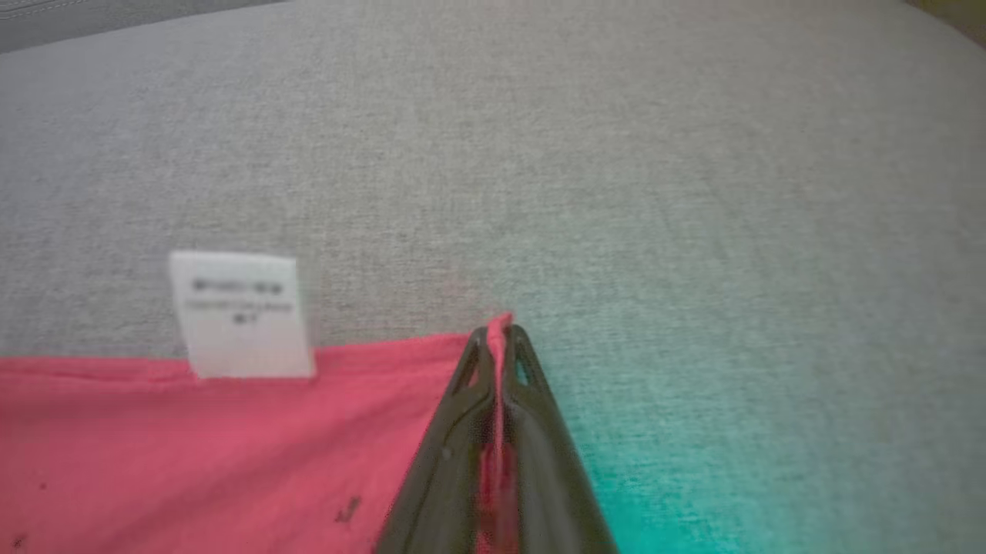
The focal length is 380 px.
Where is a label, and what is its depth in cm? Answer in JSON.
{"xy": [237, 305], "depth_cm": 9.1}
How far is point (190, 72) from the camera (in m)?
0.155
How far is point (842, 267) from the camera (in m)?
0.113
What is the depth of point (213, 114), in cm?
14.0
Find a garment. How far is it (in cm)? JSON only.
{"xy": [162, 460], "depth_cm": 8.6}
